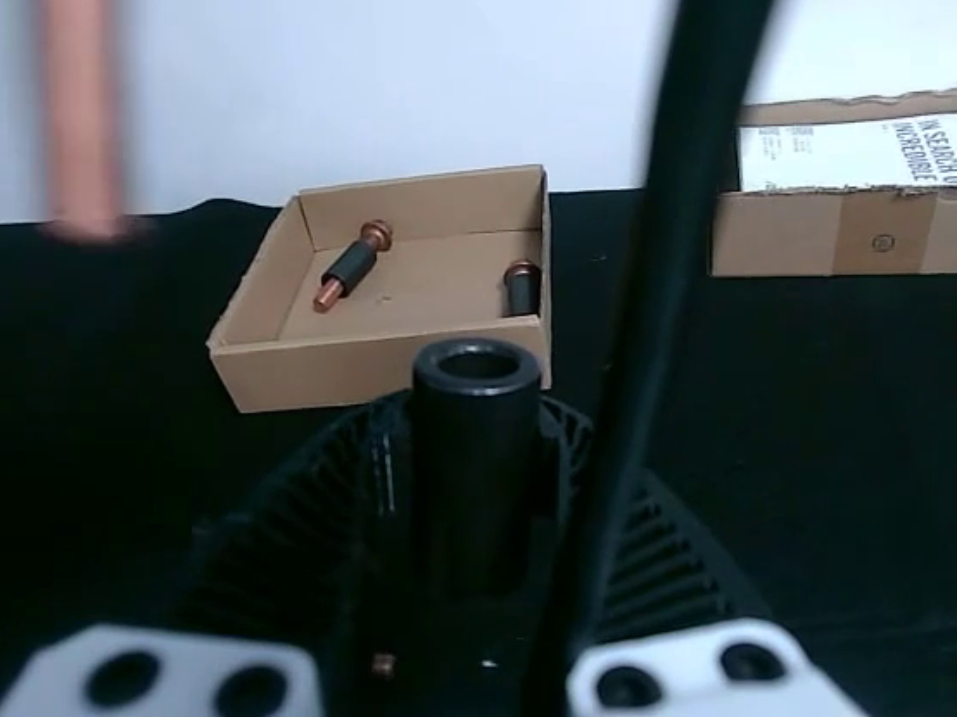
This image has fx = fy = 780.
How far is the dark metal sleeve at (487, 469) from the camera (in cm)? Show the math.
True span ≈ 1.7 cm
Edges: (413, 469), (531, 469)
Span in pixels = 531 − 413 = 118 px
Depth = focal length × true span ÷ span in pixels = 780 × 1.7 ÷ 118 = 11.2 cm
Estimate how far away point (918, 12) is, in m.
0.389
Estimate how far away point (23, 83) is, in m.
0.505
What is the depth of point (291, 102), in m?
0.495
